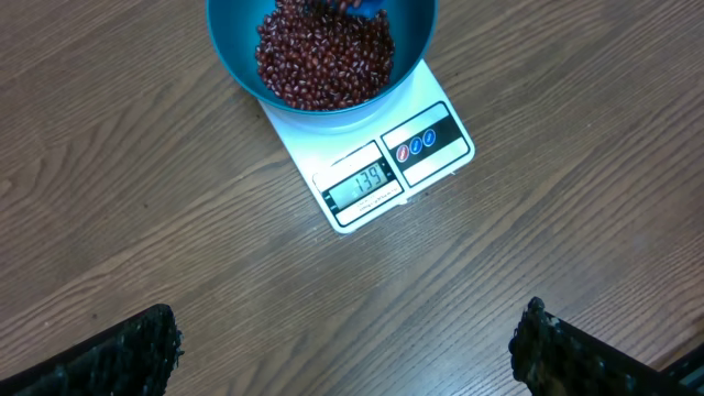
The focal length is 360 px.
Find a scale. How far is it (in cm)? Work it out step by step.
Pixel: (372, 153)
Endpoints: (301, 171), (442, 89)
Size in the image = √((442 − 301)² + (171 − 89)²) = 163 px
True size ≈ 15.3 cm
Distance from the camera = focal length × true size / size in the image = 360 × 15.3 / 163 = 33.8 cm
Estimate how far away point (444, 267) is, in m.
0.34
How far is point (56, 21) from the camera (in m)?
0.36
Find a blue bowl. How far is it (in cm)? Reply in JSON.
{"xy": [235, 15], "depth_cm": 28.8}
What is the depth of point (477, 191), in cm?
34.7
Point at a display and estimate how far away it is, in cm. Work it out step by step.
Pixel: (370, 179)
Endpoints: (334, 200), (383, 171)
Size in the image = √((383 − 334)² + (200 − 171)²) = 57 px
True size ≈ 5.2 cm
Distance from the camera = focal length × true size / size in the image = 360 × 5.2 / 57 = 32.8 cm
